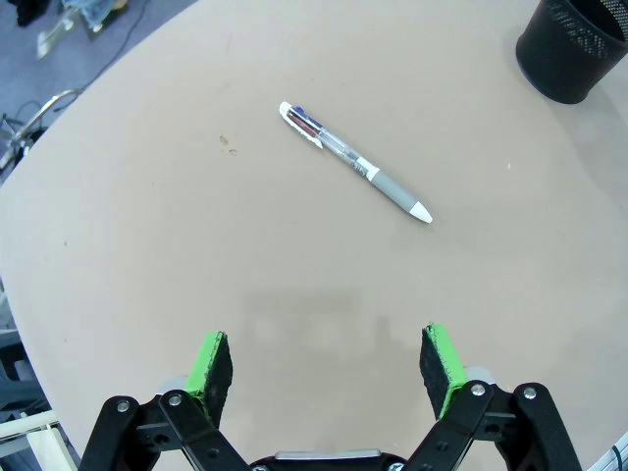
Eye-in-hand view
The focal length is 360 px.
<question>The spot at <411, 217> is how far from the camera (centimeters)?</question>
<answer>24 cm.</answer>
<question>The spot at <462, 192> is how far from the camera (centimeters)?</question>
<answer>24 cm.</answer>
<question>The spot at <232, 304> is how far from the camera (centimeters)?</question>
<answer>25 cm.</answer>
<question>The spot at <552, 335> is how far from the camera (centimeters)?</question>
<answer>22 cm.</answer>
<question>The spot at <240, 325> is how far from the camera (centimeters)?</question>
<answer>25 cm.</answer>
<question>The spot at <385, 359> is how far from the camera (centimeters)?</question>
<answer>23 cm.</answer>
